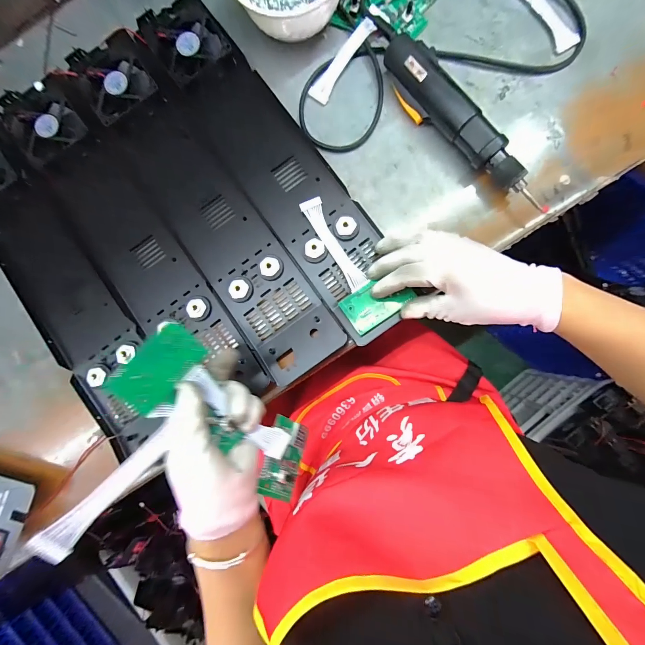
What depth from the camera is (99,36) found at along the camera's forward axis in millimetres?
413

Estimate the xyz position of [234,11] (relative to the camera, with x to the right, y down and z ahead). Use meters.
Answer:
(-0.111, -0.391, 0.382)

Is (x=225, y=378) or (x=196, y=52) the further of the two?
(x=196, y=52)

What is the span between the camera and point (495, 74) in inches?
14.22

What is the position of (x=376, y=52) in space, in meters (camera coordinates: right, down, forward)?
(0.066, -0.331, 0.372)

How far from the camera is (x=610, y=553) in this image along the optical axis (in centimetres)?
15.5

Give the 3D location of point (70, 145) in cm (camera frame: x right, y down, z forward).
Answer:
(-30.4, -21.4, 36.7)

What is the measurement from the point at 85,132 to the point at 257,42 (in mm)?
240

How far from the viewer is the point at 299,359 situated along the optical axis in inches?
13.64

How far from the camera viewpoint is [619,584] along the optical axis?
0.467 ft

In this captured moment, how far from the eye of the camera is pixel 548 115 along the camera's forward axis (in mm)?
356

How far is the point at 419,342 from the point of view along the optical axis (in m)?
0.504

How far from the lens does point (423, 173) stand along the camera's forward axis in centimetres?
36.3

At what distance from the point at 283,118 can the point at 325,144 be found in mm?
60

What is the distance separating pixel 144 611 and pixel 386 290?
1.022 meters

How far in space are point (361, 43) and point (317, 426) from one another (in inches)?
20.48

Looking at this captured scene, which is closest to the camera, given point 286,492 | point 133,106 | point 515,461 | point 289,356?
point 515,461

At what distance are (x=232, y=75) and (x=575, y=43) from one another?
410 millimetres

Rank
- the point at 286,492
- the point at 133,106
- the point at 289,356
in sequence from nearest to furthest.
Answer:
the point at 286,492
the point at 289,356
the point at 133,106

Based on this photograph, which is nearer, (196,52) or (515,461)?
(515,461)

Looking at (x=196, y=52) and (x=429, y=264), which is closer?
(x=429, y=264)

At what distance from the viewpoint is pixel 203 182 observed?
36.9 cm

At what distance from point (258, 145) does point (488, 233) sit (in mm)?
293
